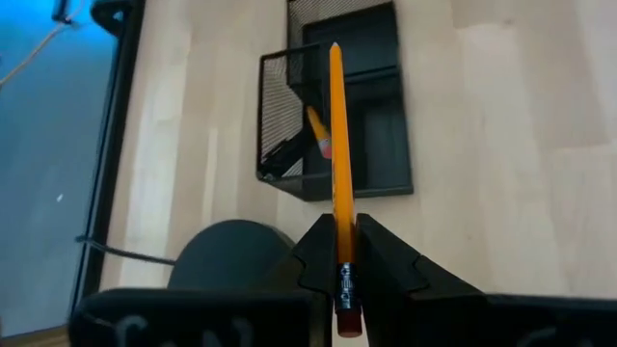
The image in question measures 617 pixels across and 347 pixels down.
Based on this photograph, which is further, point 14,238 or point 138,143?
point 14,238

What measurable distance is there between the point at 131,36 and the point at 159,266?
339 millimetres

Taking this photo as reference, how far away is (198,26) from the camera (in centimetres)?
43.0

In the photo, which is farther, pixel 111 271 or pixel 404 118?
pixel 111 271

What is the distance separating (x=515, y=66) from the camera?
0.902 feet

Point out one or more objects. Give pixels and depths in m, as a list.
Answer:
- orange pencil (336,145): 0.122 m

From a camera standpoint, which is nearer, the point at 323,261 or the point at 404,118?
the point at 323,261

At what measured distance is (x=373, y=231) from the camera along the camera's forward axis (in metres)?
0.09

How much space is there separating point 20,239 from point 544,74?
2.31m

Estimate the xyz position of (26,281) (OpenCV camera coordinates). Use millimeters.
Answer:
(-1457, 540, 1582)

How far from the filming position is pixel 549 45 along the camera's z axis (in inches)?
10.63

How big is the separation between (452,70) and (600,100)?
0.12m

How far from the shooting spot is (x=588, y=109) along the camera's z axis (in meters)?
0.25

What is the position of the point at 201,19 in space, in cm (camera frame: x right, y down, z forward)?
(-15.4, -21.8, 43.2)

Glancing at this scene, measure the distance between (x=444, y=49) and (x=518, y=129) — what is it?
4.05 inches

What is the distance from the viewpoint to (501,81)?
276mm

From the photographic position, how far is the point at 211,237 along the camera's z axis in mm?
325

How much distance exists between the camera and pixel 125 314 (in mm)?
35
